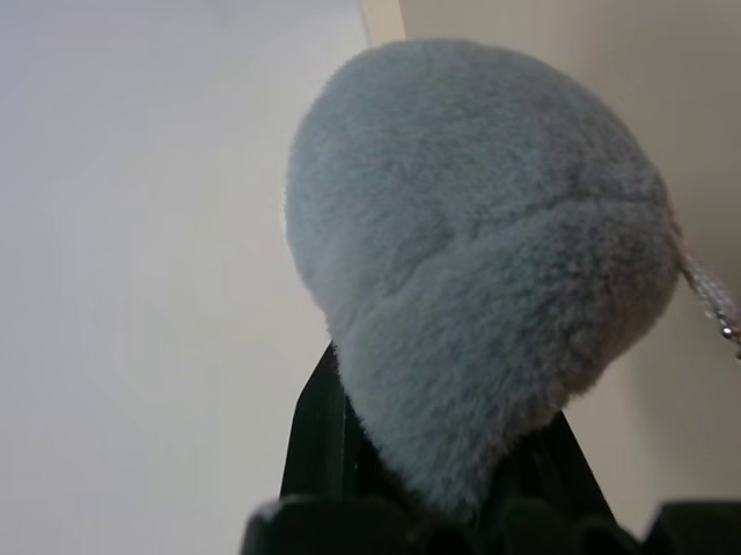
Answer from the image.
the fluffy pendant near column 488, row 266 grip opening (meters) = 0.061
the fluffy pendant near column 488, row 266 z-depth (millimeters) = 57
